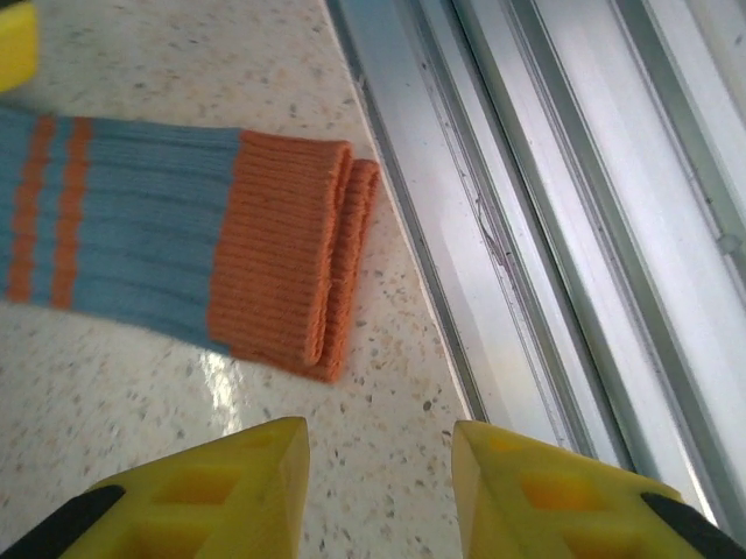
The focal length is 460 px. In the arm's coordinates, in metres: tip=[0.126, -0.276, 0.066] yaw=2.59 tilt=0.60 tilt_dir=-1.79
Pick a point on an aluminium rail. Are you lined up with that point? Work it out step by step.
Aluminium rail: pixel (525, 233)
Spot straight below the gripper: (417, 400)
Error right in the image ≈ 0.035 m
Error up in the image ≈ 0.057 m
Image right, in the arm's axes = (cos(yaw), sin(yaw)) = (cos(2.59), sin(2.59)) = (-0.852, 0.524)
Image up, in the arm's axes = (-sin(yaw), cos(yaw)) = (-0.524, -0.852)
Move = error right × image right + error up × image up = 0.035 × (-0.852, 0.524) + 0.057 × (-0.524, -0.852) = (-0.060, -0.030) m
Goal = tip + move = (0.126, -0.276) + (-0.060, -0.030) = (0.066, -0.306) m
Length of the move = √((-0.060)² + (-0.030)²) = 0.067 m
Lined up (within 0.02 m)? 0.067 ≥ 0.02, so no
